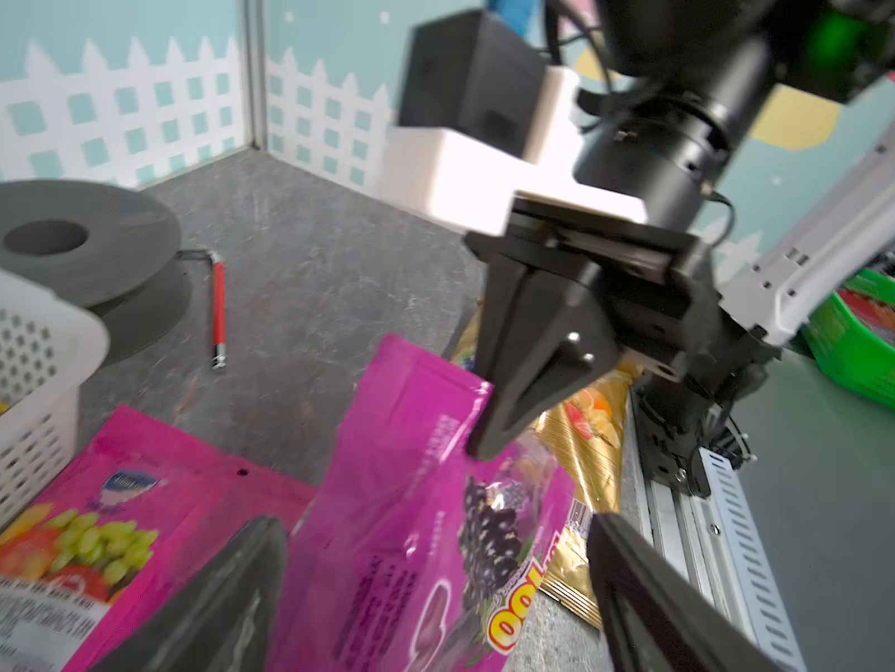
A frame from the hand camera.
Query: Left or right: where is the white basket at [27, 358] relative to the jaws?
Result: Left
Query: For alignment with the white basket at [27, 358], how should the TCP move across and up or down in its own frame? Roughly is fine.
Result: Left by 28 centimetres / down by 5 centimetres
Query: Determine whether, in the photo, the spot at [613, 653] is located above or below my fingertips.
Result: Below
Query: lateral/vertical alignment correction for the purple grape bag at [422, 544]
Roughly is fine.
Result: Left by 0 centimetres / down by 4 centimetres
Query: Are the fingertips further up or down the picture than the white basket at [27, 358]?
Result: Down
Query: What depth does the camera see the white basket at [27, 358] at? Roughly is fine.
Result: 26 centimetres
